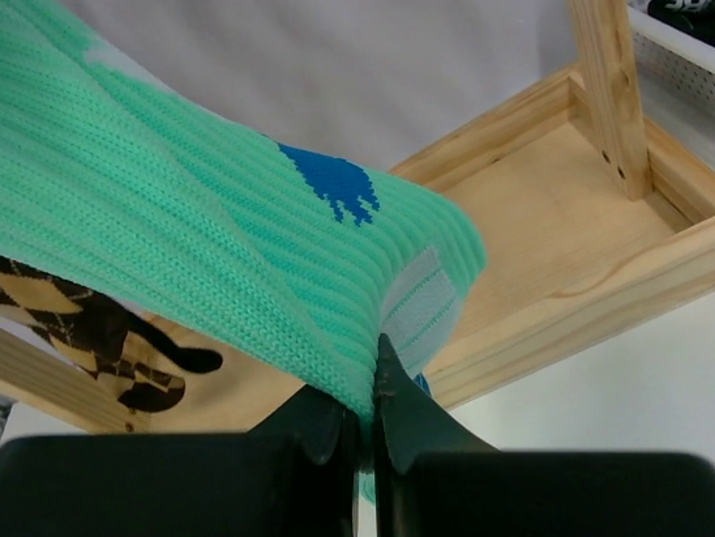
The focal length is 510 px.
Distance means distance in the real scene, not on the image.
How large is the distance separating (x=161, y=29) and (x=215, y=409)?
0.361m

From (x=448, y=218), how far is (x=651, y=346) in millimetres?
252

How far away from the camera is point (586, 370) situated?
1.110ft

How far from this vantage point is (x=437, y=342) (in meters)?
0.147

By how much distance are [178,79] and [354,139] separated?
191 mm

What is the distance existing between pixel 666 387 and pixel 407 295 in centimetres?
25.8

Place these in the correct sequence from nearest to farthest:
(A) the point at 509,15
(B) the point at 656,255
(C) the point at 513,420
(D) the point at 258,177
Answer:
(D) the point at 258,177
(B) the point at 656,255
(C) the point at 513,420
(A) the point at 509,15

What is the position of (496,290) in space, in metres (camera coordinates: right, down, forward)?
(0.112, 0.018, 0.410)

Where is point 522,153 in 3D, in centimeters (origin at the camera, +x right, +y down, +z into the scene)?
(15.8, -11.0, 48.8)

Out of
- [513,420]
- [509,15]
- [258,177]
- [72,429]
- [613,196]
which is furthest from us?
[72,429]

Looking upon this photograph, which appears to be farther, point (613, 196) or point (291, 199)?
point (613, 196)

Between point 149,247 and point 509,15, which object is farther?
point 509,15

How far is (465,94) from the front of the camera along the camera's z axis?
1.838ft

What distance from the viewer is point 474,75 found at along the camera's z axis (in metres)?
0.547

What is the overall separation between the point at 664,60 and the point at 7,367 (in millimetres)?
591

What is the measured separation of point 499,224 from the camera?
451 millimetres

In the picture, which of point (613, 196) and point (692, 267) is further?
point (613, 196)

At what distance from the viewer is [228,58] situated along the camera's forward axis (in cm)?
49.8

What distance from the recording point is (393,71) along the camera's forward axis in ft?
1.744

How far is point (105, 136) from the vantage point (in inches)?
3.56

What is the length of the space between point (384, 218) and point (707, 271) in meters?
0.282

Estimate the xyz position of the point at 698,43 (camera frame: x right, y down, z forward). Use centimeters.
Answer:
(21.5, -14.1, 31.9)

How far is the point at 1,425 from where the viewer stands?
2.502 feet
